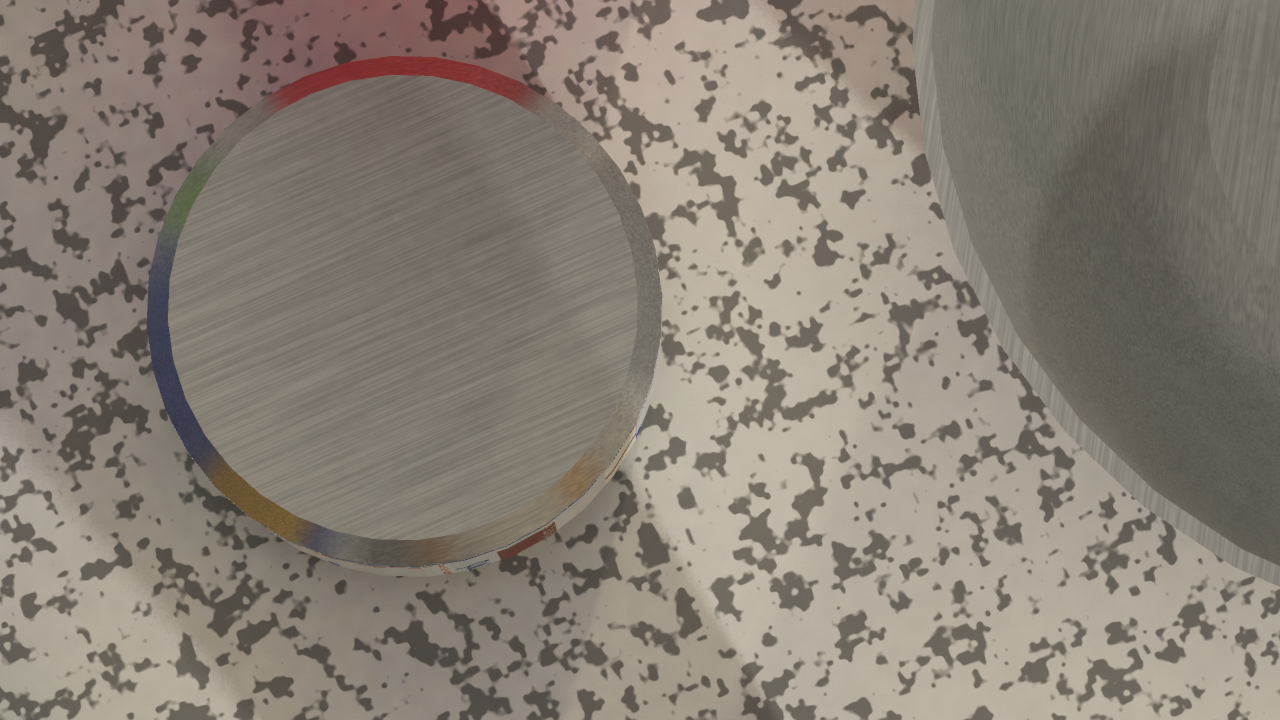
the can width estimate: 0.084 m
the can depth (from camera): 0.585 m
